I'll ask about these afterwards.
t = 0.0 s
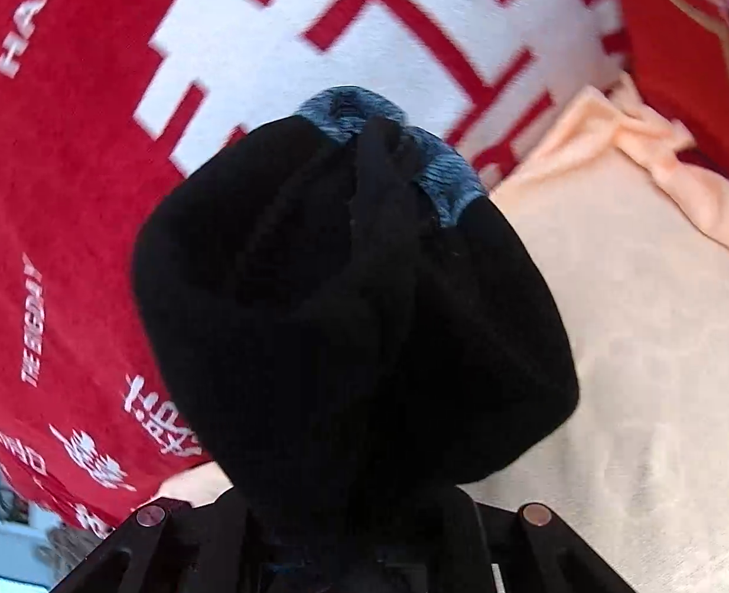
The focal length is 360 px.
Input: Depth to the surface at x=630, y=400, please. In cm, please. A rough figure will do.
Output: 14 cm
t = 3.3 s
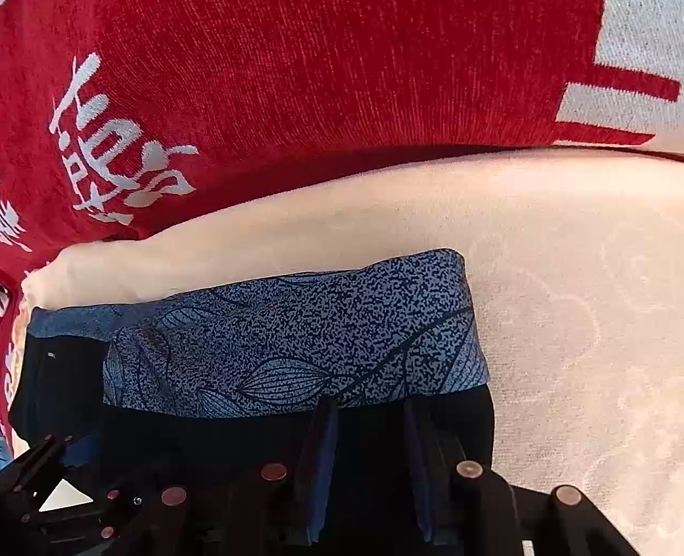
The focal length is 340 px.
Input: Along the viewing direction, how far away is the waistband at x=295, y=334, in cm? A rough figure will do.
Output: 14 cm
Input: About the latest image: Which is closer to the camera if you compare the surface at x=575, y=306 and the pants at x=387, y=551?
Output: the pants at x=387, y=551
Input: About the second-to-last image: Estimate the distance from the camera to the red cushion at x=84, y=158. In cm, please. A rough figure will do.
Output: 22 cm
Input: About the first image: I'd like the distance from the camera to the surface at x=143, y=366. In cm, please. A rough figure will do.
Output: 32 cm
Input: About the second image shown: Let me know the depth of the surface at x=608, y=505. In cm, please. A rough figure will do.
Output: 8 cm
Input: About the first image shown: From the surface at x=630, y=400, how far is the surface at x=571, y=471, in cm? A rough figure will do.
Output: 5 cm
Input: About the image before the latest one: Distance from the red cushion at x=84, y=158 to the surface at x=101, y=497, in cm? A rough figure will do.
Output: 86 cm
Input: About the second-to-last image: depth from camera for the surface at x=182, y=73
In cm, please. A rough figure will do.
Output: 19 cm
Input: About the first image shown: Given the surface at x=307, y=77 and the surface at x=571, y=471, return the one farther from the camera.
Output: the surface at x=307, y=77
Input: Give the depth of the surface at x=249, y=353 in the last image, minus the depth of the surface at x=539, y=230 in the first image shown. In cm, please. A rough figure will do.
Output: -7 cm
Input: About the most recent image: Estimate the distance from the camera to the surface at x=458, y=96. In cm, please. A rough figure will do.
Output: 11 cm
